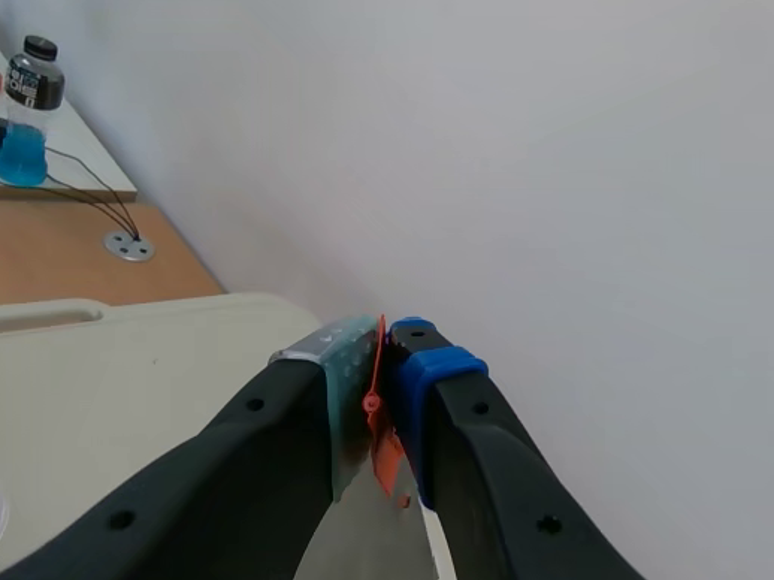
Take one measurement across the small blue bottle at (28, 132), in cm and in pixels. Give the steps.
Physical size: about 22.7 cm
Opposite edges: (21, 186), (41, 37)
Apparent size = sqrt((41 - 21)^2 + (186 - 37)^2) = 150 px
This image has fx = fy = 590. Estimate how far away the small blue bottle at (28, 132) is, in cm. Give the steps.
Distance = focal length * physical size / apparent size = 590 * 22.7 / 150 = 89.3 cm
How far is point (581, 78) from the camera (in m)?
0.589
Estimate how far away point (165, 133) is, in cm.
100.8
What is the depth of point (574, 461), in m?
0.661
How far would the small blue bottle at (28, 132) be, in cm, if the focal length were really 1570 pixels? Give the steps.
Distance = focal length * physical size / apparent size = 1570 * 22.7 / 150 = 237.6 cm
